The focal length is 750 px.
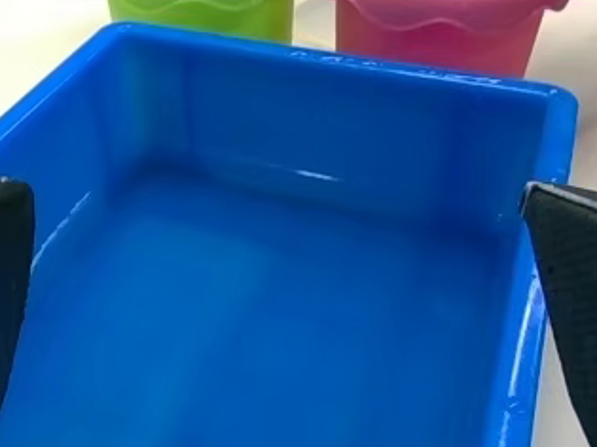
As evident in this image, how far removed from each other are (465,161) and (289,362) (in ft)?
0.353

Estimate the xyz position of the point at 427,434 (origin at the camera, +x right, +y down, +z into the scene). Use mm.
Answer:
(40, 67, 238)

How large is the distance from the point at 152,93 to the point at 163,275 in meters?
0.077

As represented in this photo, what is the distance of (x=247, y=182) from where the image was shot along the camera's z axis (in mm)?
330

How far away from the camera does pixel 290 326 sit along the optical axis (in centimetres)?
27.8

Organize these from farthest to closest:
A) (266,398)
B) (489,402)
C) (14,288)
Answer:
1. (266,398)
2. (489,402)
3. (14,288)

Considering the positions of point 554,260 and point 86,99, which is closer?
point 554,260

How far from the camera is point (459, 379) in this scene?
258mm

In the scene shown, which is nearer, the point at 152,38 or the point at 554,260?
the point at 554,260

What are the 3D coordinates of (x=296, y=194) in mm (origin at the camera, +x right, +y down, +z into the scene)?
(-1, -13, 326)

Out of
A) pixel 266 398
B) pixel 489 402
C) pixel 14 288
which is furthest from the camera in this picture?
pixel 266 398

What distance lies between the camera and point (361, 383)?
25.6 centimetres

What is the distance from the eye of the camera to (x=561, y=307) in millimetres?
92

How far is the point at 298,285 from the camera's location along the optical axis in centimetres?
29.6

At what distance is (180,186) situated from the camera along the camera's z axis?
34.2 centimetres

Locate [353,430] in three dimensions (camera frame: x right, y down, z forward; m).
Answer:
(0.017, 0.066, 0.239)

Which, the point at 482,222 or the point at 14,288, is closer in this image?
the point at 14,288

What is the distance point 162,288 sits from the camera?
29.7 cm

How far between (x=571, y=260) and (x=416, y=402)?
0.170 meters

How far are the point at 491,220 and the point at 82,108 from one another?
0.172 meters

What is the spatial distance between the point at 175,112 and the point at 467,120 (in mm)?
121

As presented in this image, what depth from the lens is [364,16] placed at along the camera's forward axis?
0.314 meters

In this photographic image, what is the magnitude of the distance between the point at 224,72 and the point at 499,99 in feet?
0.354
